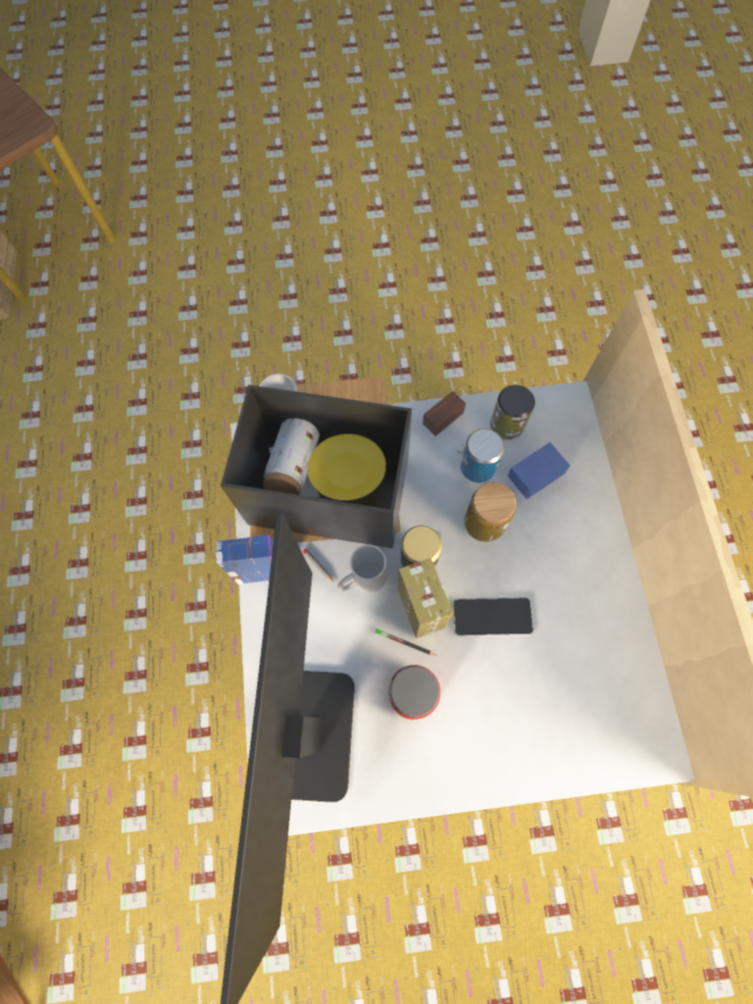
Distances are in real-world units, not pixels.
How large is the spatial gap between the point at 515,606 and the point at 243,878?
0.700 metres

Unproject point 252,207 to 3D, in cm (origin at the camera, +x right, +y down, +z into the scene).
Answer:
(-46.1, -109.6, 233.4)

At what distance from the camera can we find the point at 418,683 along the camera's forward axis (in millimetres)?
1051

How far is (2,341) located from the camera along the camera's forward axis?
2156 mm

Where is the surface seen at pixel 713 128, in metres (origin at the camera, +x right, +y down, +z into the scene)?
(1.299, -1.439, 2.420)

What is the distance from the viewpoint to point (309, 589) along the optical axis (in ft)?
3.533

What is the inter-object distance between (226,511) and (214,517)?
0.139 ft

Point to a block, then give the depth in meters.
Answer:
[443, 413], 1.304 meters

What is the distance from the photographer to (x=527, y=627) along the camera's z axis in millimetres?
1189

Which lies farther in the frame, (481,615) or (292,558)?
(481,615)

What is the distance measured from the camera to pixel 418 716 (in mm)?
1034

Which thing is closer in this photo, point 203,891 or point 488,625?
point 488,625

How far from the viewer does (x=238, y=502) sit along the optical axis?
114.1 centimetres

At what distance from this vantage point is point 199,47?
262.9 centimetres

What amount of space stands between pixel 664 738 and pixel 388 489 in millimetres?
687

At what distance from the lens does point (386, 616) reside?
1.210m

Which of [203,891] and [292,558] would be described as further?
[203,891]

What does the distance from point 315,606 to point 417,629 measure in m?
0.223

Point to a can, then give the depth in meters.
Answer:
[512,411], 1.230 meters
